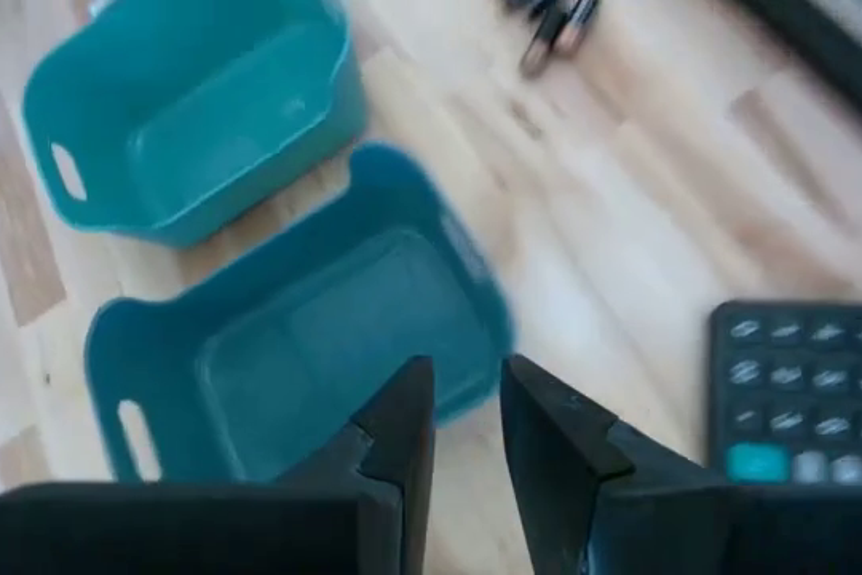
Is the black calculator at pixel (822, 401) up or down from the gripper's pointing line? It's down in the gripper's frame.
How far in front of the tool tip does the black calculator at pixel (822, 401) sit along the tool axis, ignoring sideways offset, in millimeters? About 111 mm, forward only.
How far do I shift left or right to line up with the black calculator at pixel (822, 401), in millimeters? My estimate is 181 mm right.
